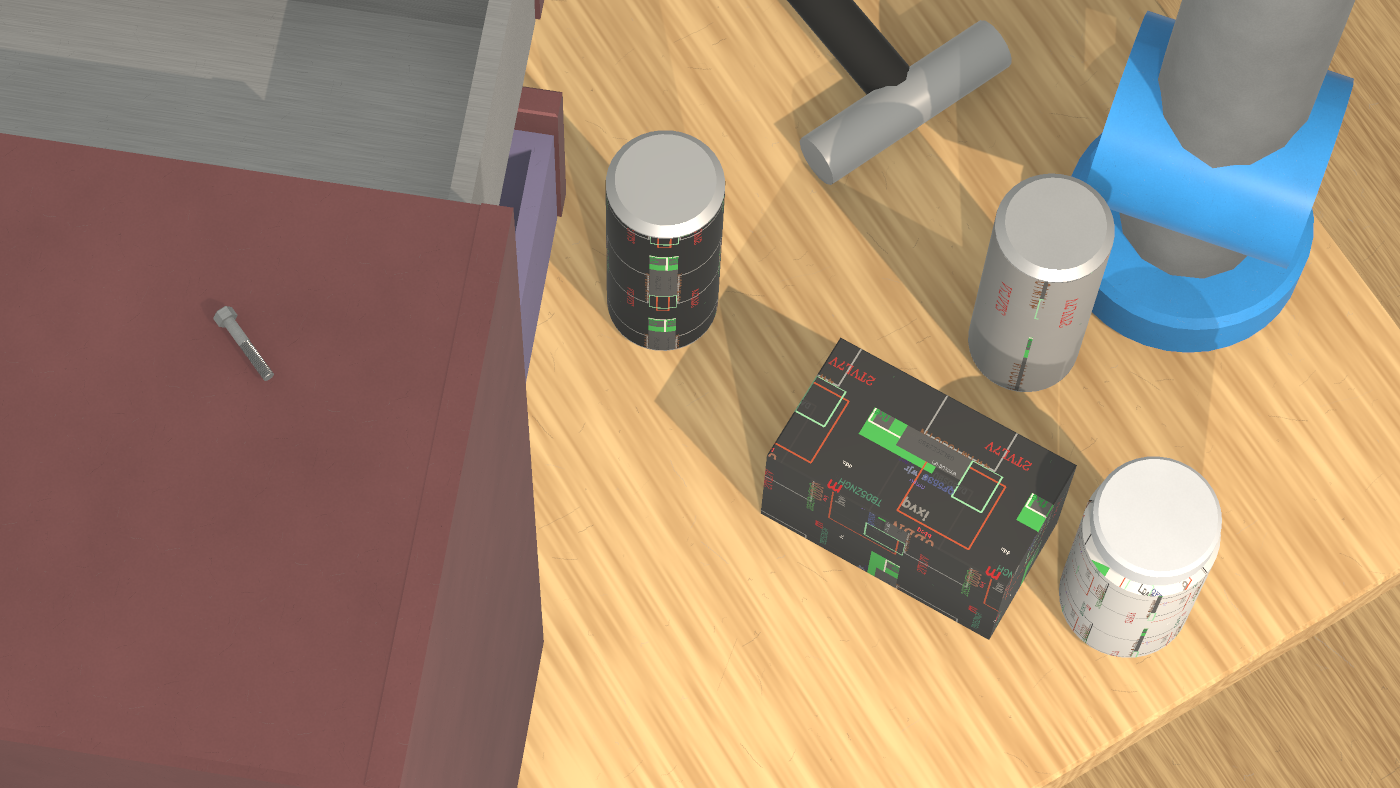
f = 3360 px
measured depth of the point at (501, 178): 1.2m
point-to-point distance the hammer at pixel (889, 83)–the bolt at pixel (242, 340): 0.6m
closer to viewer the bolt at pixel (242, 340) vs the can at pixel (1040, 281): the bolt
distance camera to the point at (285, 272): 1.1m
